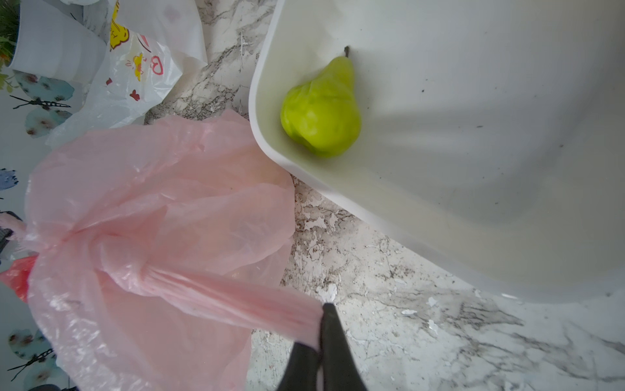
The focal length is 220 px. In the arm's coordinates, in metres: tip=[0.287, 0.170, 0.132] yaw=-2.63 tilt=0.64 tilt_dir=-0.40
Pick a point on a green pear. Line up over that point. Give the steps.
Green pear: at (320, 114)
Where the gripper would land: (370, 254)
Offset right in the picture ≈ -0.027 m
Offset up in the picture ≈ 0.109 m
Picture right, in the arm's axes = (cos(yaw), sin(yaw)) = (cos(-2.63), sin(-2.63)) = (-0.872, -0.490)
Picture up, in the arm's axes = (-sin(yaw), cos(yaw)) = (0.490, -0.872)
Move = offset right × picture right + offset up × picture up = -0.027 × (-0.872, -0.490) + 0.109 × (0.490, -0.872) = (0.077, -0.082) m
New position = tip + move = (0.287, 0.170) + (0.077, -0.082) = (0.364, 0.088) m
Distance to move = √(0.077² + (-0.082)²) = 0.112 m
Lined up to begin with (within 0.02 m)? 0.112 ≥ 0.02, so no
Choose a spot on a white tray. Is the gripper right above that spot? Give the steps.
White tray: at (482, 166)
Where the gripper would land: (370, 254)
Offset right in the picture ≈ 0.087 m
Offset up in the picture ≈ 0.074 m
Picture right, in the arm's axes = (cos(yaw), sin(yaw)) = (cos(-2.63), sin(-2.63)) = (-0.872, -0.490)
Picture up, in the arm's axes = (-sin(yaw), cos(yaw)) = (0.490, -0.872)
Move = offset right × picture right + offset up × picture up = 0.087 × (-0.872, -0.490) + 0.074 × (0.490, -0.872) = (-0.040, -0.107) m
New position = tip + move = (0.287, 0.170) + (-0.040, -0.107) = (0.247, 0.063) m
Distance to move = √((-0.040)² + (-0.107)²) = 0.114 m
Lined up (within 0.02 m)? 0.114 ≥ 0.02, so no
